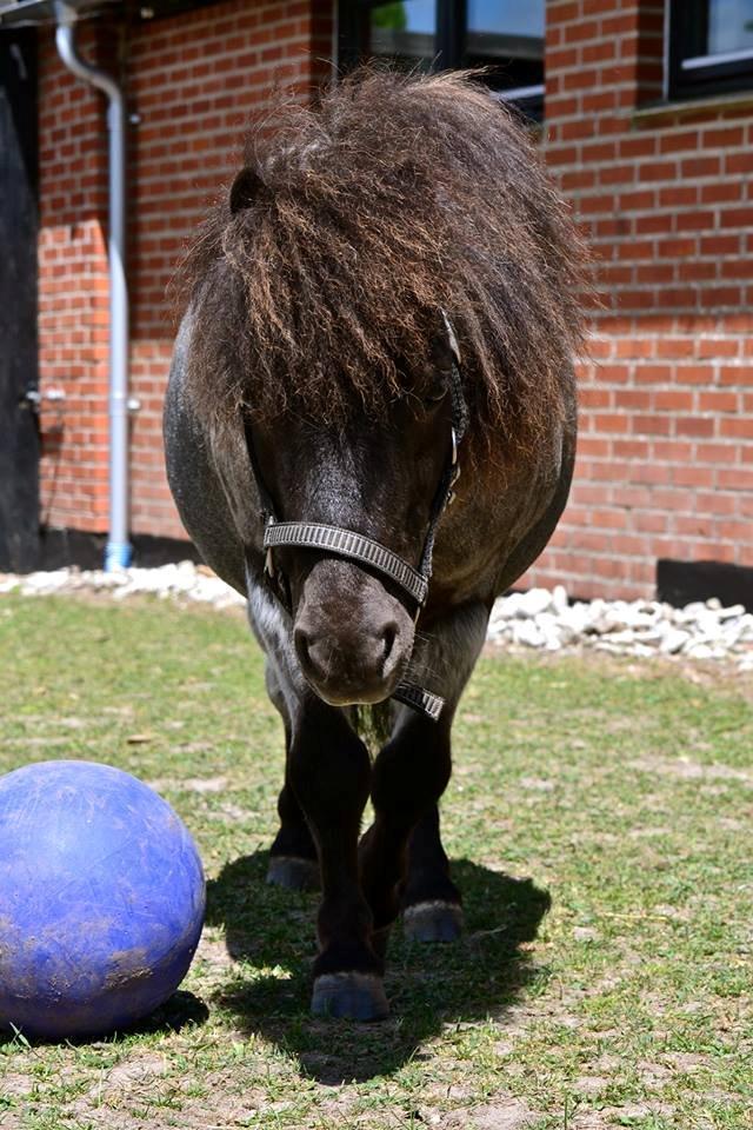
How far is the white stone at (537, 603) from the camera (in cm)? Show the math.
Edges: (518, 602), (551, 602)
Physical size ≈ 18.1 cm
Apparent size = 551 - 518 = 33 px
Focal length ≈ 1560 px
Depth = focal length · physical size / apparent size = 1560 · 18.1 / 33 = 855.6 cm
